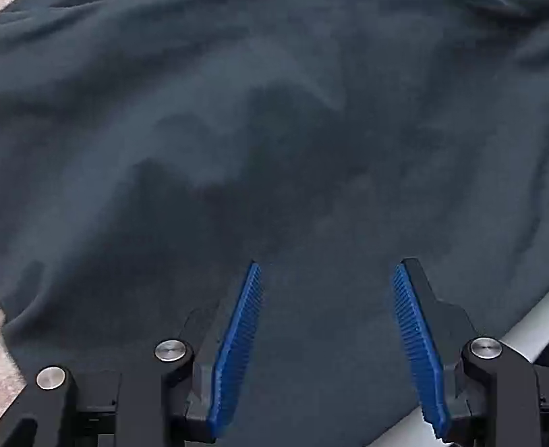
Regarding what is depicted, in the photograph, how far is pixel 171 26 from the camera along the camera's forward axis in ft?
0.575

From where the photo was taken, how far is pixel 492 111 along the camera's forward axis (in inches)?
8.18

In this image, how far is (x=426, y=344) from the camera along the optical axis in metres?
0.082

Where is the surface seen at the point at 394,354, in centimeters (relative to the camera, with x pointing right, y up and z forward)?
(5.6, -6.5, 18.9)

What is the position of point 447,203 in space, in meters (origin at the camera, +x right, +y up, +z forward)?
(0.089, 0.009, 0.201)

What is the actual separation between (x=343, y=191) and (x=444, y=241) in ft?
0.193

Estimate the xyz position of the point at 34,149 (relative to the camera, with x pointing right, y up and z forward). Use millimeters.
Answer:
(-116, 30, 172)

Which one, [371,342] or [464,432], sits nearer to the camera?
[464,432]

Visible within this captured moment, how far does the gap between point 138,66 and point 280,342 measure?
14.2 cm

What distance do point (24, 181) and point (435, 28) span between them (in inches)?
8.96

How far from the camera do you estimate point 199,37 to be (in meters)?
0.181

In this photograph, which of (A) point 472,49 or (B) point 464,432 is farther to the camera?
(A) point 472,49

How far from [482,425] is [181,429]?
0.056 m

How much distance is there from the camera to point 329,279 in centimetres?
19.3

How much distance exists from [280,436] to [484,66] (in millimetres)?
229

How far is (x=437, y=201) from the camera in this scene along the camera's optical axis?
20.1cm

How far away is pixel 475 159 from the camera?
205mm

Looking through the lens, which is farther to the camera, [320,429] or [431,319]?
[320,429]

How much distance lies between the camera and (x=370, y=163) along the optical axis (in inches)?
7.78

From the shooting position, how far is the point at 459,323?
8.6 centimetres

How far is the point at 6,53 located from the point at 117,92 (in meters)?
0.070
